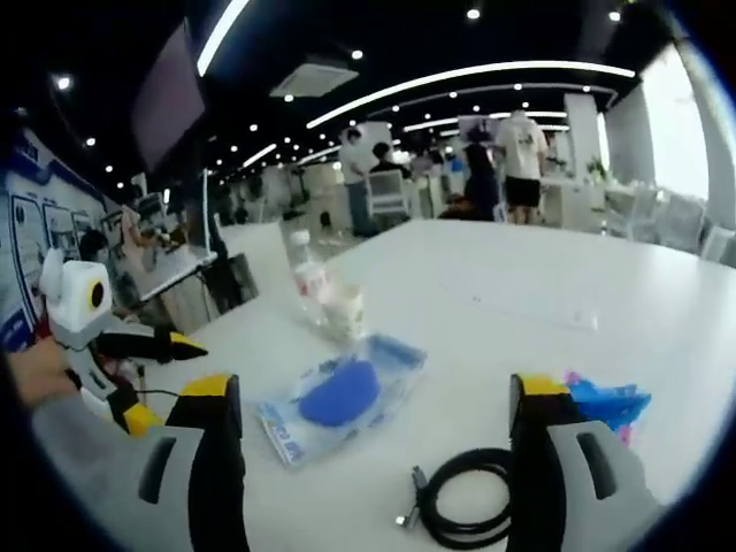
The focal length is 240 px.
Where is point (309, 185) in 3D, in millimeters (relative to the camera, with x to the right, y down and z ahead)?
(-1398, -1891, 5049)

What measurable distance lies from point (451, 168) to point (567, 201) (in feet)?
9.981

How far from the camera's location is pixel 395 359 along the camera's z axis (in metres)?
0.300

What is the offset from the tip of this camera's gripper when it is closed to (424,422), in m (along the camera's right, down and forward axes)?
(0.046, 0.112, 0.100)

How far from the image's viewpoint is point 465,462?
165 mm

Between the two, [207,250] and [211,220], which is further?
[211,220]

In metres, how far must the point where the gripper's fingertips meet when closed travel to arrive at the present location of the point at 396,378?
0.166

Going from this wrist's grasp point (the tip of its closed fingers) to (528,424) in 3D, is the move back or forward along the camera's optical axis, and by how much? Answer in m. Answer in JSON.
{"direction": "back", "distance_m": 0.066}

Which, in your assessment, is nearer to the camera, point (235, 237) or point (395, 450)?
point (395, 450)

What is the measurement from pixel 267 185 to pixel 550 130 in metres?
6.283

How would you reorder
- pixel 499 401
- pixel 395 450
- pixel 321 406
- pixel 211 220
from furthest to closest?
pixel 211 220
pixel 321 406
pixel 499 401
pixel 395 450

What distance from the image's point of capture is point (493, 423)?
202 millimetres

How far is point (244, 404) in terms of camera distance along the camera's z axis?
27.7 cm

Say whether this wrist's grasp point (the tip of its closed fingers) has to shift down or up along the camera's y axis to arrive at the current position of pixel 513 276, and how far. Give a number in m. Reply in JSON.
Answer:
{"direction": "up", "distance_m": 0.043}

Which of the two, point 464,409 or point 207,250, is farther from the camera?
point 207,250

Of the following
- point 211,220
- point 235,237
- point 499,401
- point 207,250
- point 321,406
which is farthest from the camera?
point 235,237

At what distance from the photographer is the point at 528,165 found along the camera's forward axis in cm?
186.1

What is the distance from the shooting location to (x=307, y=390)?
0.289 m

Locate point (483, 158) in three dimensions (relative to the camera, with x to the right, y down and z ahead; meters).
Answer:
(1.010, -1.036, 1.903)

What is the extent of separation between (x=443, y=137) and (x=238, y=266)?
17.151 ft

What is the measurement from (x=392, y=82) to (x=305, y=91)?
159.0 cm

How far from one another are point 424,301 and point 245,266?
1.781m

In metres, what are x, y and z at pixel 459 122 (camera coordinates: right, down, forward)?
(1.083, -1.871, 2.522)

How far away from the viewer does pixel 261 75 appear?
2.188 metres

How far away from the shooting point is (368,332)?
404 mm

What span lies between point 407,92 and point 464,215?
3739mm

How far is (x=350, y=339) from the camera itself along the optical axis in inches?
15.17
